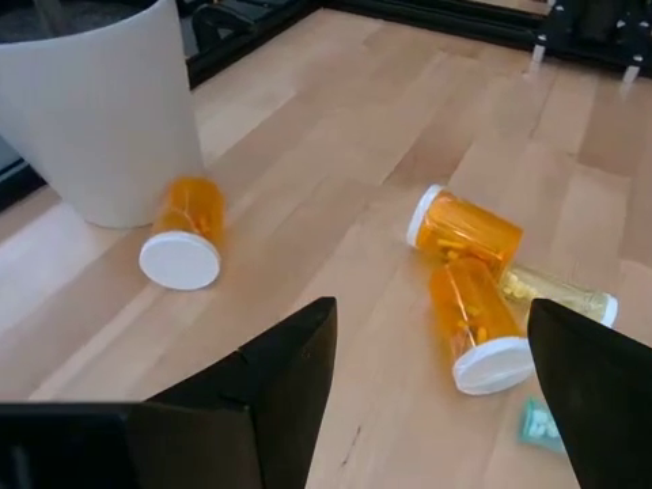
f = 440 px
The white pot seen at [82, 95] relative to the end effector axis, up/down, as seen from the wrist camera? No need to be exact. Tell me briefly.
Just 53 millimeters up.
Is the tool tip left of the white pot seen at [82, 95]?
nope
The orange bottle seen at [178, 260]: left or right of the hand? Tell me briefly.
It's left for the orange bottle seen at [178, 260].
How far ahead of the fingertips, in the direction they point, is the white pot seen at [82, 95]? No need to be exact. Tell me briefly.
About 153 millimeters.
How far forward along the tool axis does the orange bottle seen at [178, 260] sit relative to the gripper's fingertips? No need to be exact. Tell me briefly.
152 millimeters ahead.
